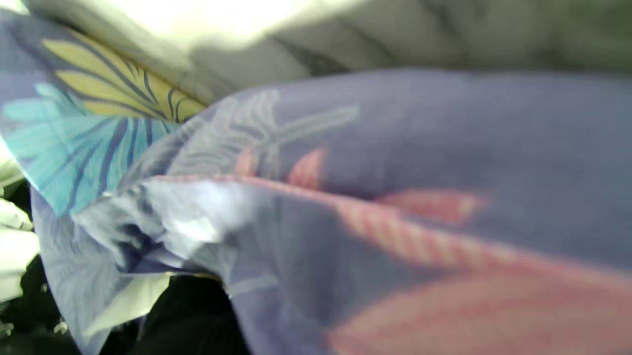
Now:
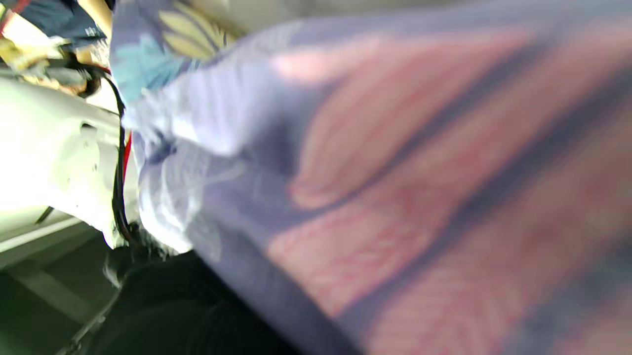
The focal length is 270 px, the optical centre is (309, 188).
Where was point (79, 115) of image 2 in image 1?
out of view
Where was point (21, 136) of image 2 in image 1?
out of view
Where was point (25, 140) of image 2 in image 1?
out of view
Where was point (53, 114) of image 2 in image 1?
out of view
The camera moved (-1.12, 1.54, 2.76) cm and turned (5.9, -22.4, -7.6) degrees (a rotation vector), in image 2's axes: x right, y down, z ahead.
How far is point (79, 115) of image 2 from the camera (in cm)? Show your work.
Same point in image 1: out of view, so can't triangulate
Estimated depth ≈ 28.1 cm
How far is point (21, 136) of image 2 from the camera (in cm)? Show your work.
Same point in image 1: out of view, so can't triangulate
Estimated depth ≈ 26.3 cm
